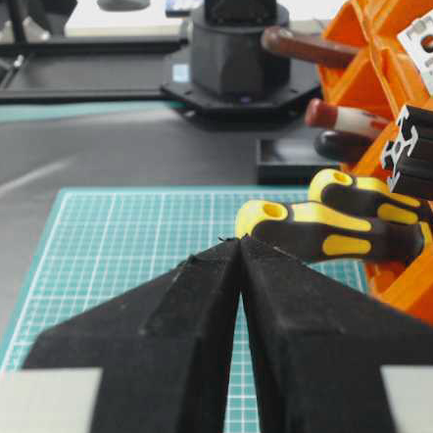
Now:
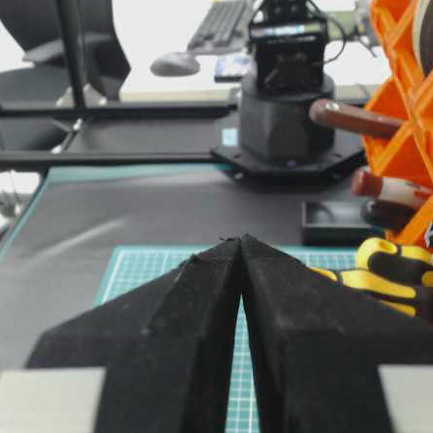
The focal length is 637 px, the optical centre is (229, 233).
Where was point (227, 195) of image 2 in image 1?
[179, 134]
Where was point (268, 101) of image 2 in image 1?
[220, 33]
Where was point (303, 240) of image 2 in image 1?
[257, 178]
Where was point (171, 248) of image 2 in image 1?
[121, 189]
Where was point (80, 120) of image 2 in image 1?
[22, 56]
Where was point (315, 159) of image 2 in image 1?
[270, 95]
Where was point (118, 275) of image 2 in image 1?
[62, 219]
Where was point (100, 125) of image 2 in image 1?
[43, 62]
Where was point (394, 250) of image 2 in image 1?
[349, 181]
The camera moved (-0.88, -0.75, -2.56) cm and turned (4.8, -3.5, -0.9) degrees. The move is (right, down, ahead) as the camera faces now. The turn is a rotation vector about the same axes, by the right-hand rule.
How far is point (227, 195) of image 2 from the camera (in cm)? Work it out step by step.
Match in image 1: (179, 134)
Lens distortion: small
Corrected for the turn = (179, 134) rotated by (-4.8, 3.5, 0.9) degrees = (219, 188)
Shift in x = 219 - 227 = -8 px, too small to triangulate
Depth ≈ 72.7 cm
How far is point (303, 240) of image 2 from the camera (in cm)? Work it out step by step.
Match in image 1: (257, 178)
Lens distortion: small
Corrected for the turn = (257, 178) rotated by (-4.8, 3.5, 0.9) degrees = (296, 232)
Shift in y = 232 - 240 = -8 px, too small to triangulate
Depth ≈ 64.2 cm
